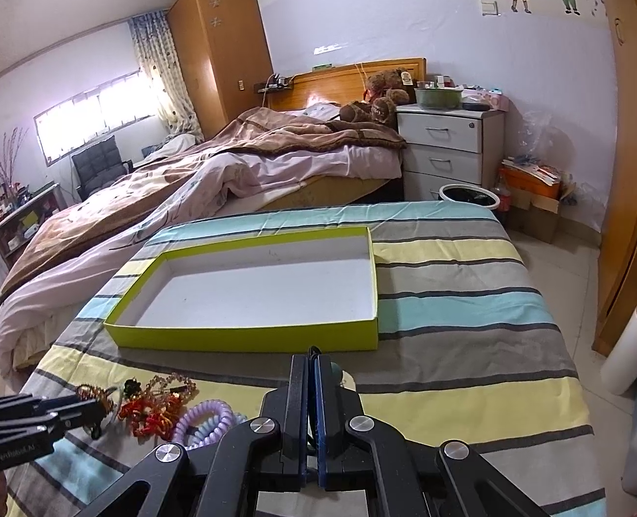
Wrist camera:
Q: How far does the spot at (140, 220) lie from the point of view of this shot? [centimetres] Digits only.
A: 84.4
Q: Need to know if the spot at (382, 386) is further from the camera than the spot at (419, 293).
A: No.
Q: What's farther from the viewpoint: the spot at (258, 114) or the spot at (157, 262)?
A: spot at (258, 114)
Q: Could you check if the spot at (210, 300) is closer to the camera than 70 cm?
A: Yes.
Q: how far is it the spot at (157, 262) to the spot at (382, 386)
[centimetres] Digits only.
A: 32.5
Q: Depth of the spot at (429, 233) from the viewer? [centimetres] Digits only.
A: 36.5
